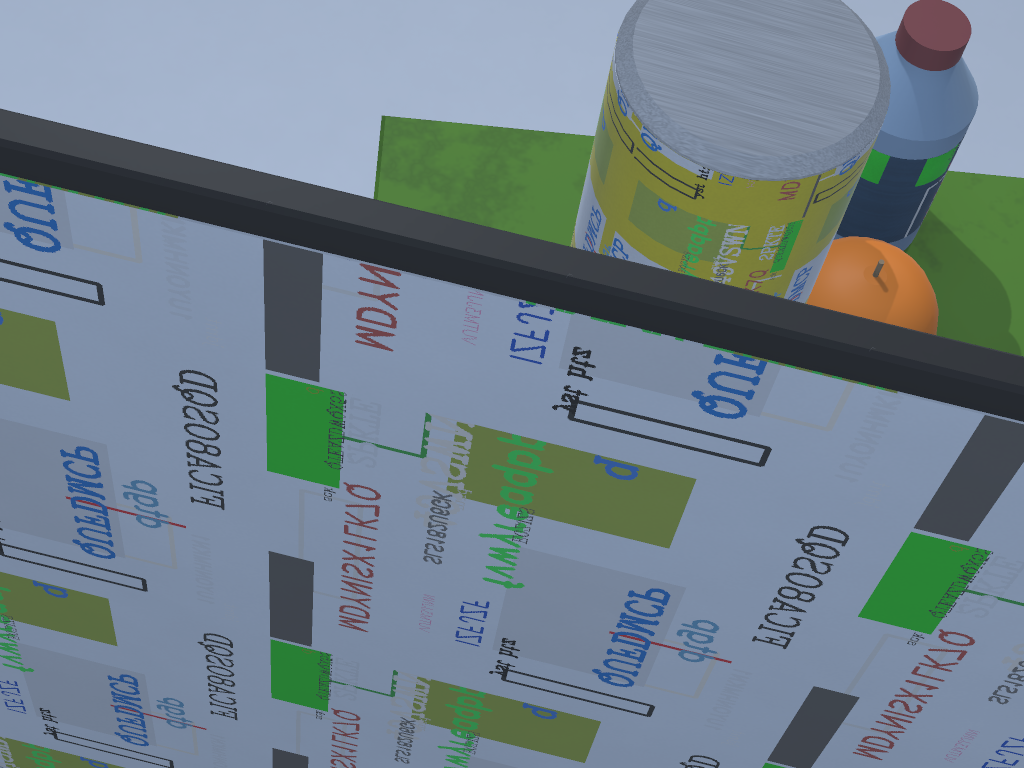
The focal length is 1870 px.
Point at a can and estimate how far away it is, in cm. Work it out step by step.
Position in the image: (733, 139)
Endpoints: (603, 99), (865, 162)
Span in the image = √((865 − 603)² + (162 − 99)²) = 269 px
Actual span ≈ 7.1 cm
Distance = focal length × actual span ÷ span in the image = 1870 × 7.1 ÷ 269 = 49.4 cm
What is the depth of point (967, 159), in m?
2.13
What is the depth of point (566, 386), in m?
0.35
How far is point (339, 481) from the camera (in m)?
0.40
